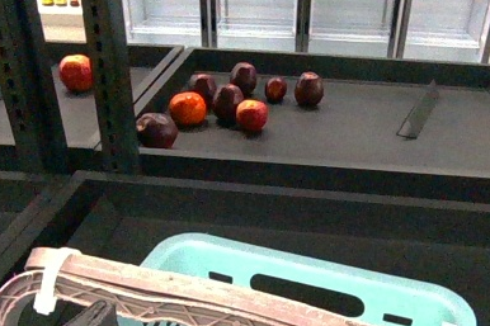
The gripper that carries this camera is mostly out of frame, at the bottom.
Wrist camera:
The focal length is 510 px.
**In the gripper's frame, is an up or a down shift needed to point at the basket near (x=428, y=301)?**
Down

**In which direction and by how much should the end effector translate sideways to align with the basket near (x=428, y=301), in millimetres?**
Right 118 millimetres

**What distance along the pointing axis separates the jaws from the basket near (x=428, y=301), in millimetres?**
246 millimetres

